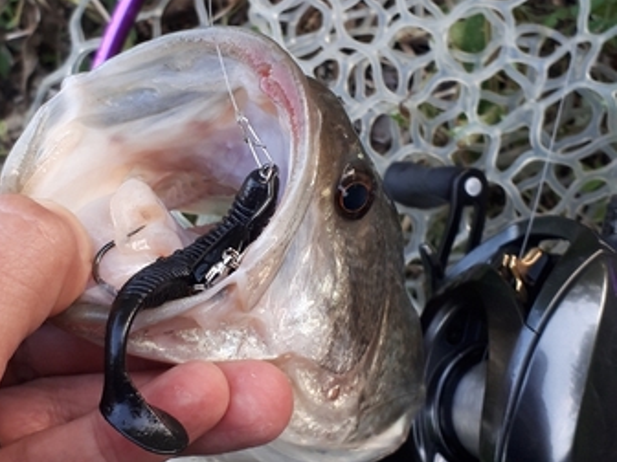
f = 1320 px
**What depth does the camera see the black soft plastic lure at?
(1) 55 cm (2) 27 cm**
2

